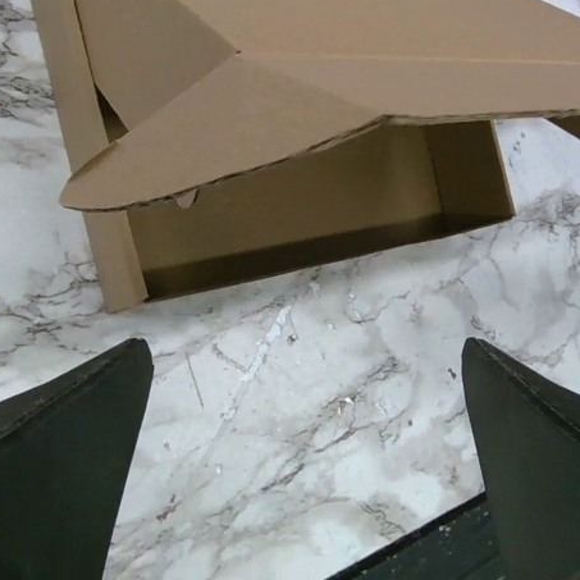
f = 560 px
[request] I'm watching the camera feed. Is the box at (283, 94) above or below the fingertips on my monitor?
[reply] above
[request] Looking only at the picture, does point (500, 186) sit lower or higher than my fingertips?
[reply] higher
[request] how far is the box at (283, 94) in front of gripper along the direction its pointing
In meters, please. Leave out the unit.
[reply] 0.032
